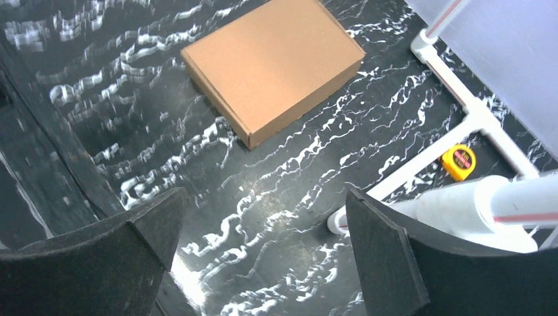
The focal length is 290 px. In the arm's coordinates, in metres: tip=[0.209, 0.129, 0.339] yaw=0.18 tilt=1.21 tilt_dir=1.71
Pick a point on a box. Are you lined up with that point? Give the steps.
Box: at (268, 66)
Spot straight below the gripper: (251, 238)
Offset right in the image ≈ 0.020 m
Offset up in the image ≈ 0.269 m
Image right, in the arm's axes = (cos(yaw), sin(yaw)) = (cos(0.18), sin(0.18)) = (0.984, 0.179)
Image up, in the arm's axes = (-sin(yaw), cos(yaw)) = (-0.179, 0.984)
Move = offset right * image right + offset up * image up = 0.020 * (0.984, 0.179) + 0.269 * (-0.179, 0.984) = (-0.028, 0.268) m
New position = tip + move = (0.209, 0.129) + (-0.028, 0.268) = (0.181, 0.397) m
Length of the move = sqrt((-0.028)^2 + 0.268^2) = 0.269 m
Lined up (within 0.02 m)? 0.269 >= 0.02, so no
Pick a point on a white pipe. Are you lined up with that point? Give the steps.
White pipe: at (524, 203)
Spot straight below the gripper: (251, 238)
Offset right in the image ≈ 0.127 m
Offset up in the image ≈ -0.008 m (measured parallel to the ground, though from here the point appears above the landing spot)
Image right, in the arm's axes = (cos(yaw), sin(yaw)) = (cos(0.18), sin(0.18)) = (0.984, 0.179)
Image up, in the arm's axes = (-sin(yaw), cos(yaw)) = (-0.179, 0.984)
Move = offset right * image right + offset up * image up = 0.127 * (0.984, 0.179) + (-0.008) * (-0.179, 0.984) = (0.126, 0.015) m
New position = tip + move = (0.209, 0.129) + (0.126, 0.015) = (0.335, 0.144) m
Length of the move = sqrt(0.126^2 + 0.015^2) = 0.127 m
Lined up (within 0.02 m)? 0.127 >= 0.02, so no
